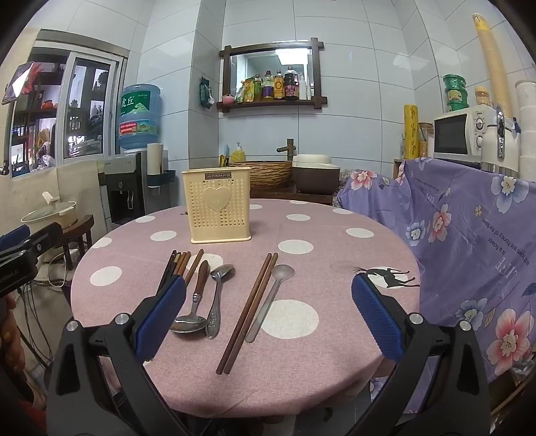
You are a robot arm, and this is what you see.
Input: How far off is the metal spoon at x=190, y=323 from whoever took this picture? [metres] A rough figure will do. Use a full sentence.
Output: In this image, the depth of the metal spoon at x=190, y=323 is roughly 0.19 meters.
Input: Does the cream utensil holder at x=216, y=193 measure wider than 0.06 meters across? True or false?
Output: True
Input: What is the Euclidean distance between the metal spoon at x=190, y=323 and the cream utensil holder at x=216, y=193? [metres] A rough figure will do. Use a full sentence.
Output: The segment joining the metal spoon at x=190, y=323 and the cream utensil holder at x=216, y=193 has a length of 0.27 meters.
